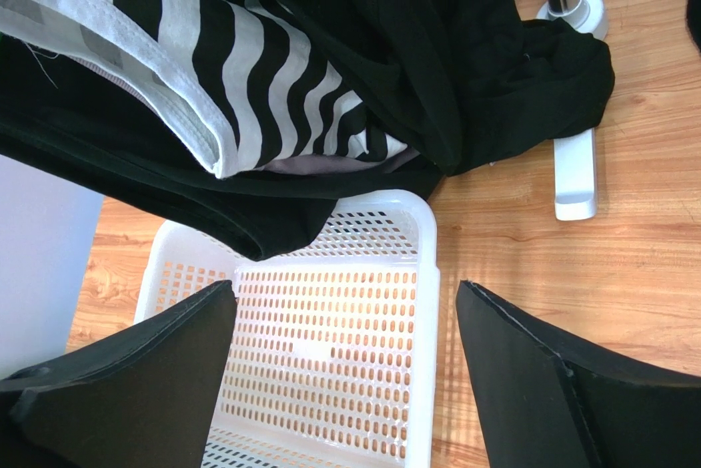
[request] How far should the end effector advance along its axis to be level with the white perforated basket at (326,404)? (Unit: centimeters) Format: JSON
[reply] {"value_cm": 6.7}
[request] Could you tell me how far to the left or right the white perforated basket at (326,404) is from the fingers? (Unit: centimeters) Format: JSON Use signs: + is left.
[reply] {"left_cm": 2.0}
